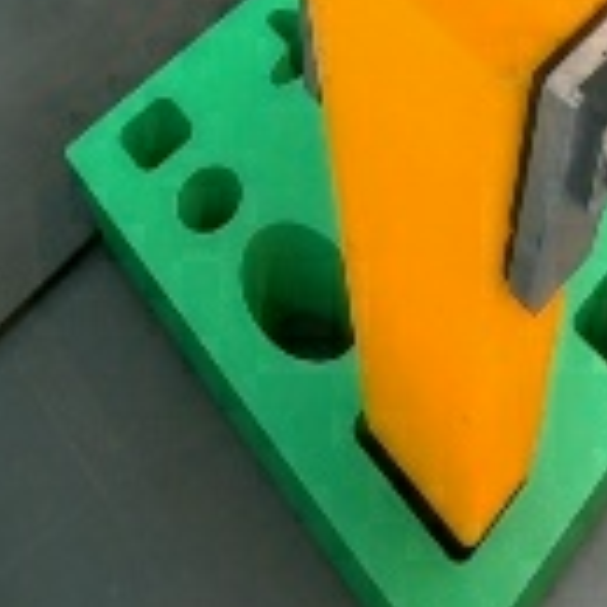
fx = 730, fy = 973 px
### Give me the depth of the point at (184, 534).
about 29.8 centimetres

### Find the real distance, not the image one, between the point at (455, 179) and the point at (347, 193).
about 4.2 centimetres

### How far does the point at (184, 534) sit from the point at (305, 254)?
about 9.7 centimetres

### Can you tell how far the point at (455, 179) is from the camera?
about 12.6 centimetres

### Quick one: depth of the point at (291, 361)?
about 26.5 centimetres

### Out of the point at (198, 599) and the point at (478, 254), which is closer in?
the point at (478, 254)

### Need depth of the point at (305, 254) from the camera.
about 30.2 centimetres

